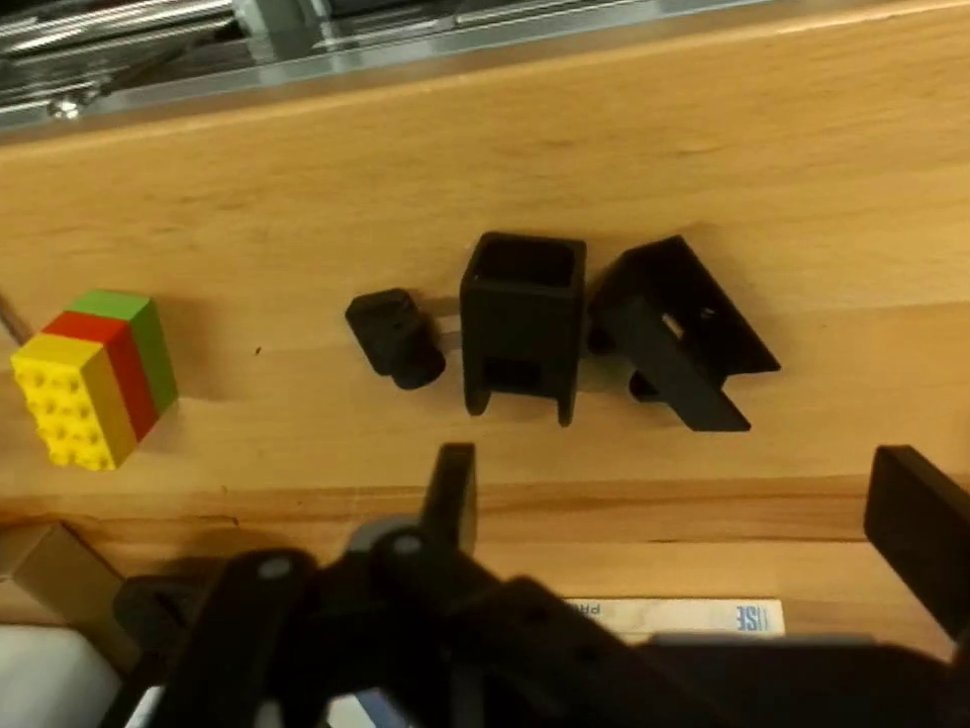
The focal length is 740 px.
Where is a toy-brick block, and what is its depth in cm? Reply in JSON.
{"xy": [67, 380], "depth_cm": 32.2}
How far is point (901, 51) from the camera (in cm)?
25.1
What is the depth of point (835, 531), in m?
0.395
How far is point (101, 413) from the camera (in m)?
0.339
